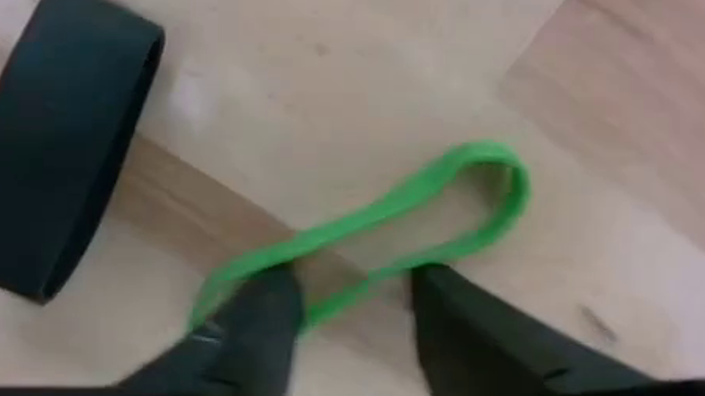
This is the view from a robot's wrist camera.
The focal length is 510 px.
- Distance, point (x=577, y=24) to point (x=420, y=216)?
A) 21 mm B) 38 mm
- B
- Depth estimate for point (x=52, y=360), please.
A) 43 mm B) 194 mm C) 91 mm
- C
- What's the distance to point (x=400, y=332) from the camera position?
A) 270 mm B) 159 mm C) 94 mm
- C
- What's the depth to point (x=577, y=24)?
A) 51 mm B) 120 mm C) 78 mm D) 183 mm
- C
